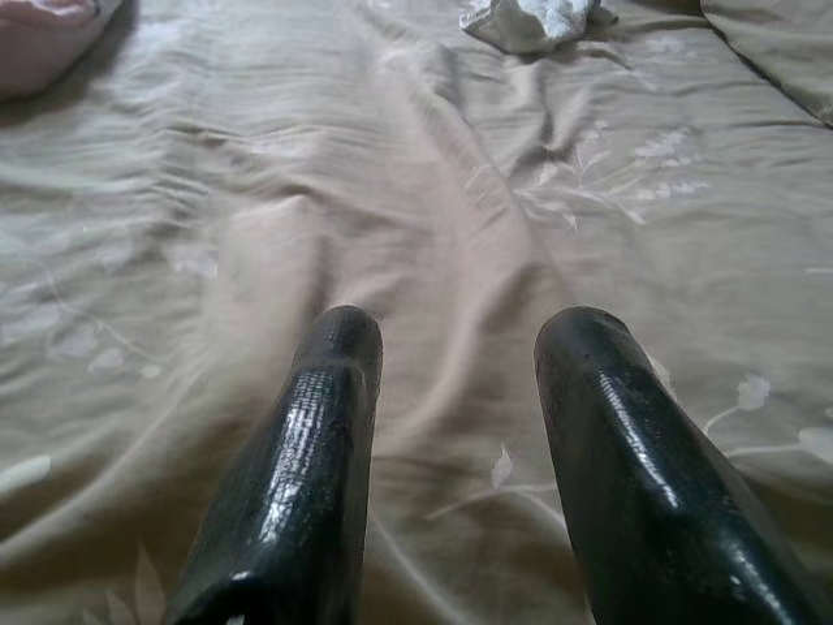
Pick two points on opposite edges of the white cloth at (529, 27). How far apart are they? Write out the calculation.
True size: about 13.0 cm
Endpoints: (461, 27), (586, 27)
Apparent size = 586 - 461 = 125 px
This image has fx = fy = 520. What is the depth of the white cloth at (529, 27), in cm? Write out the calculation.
Distance = focal length * true size / apparent size = 520 * 13.0 / 125 = 54.1 cm
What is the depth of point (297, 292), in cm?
26.4
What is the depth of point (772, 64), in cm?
48.7
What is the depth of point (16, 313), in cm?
25.4
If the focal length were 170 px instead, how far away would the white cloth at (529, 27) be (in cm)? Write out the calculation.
Distance = focal length * true size / apparent size = 170 * 13.0 / 125 = 17.7 cm
